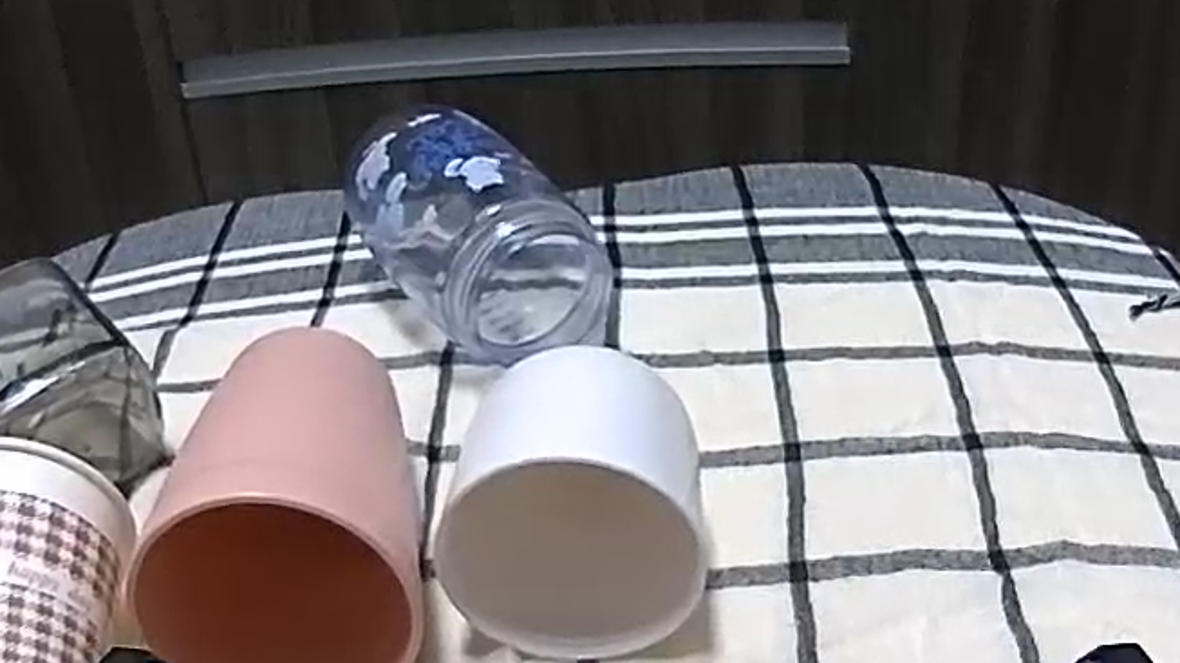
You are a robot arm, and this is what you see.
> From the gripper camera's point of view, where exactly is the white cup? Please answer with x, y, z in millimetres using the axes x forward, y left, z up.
(265, 10, -43)
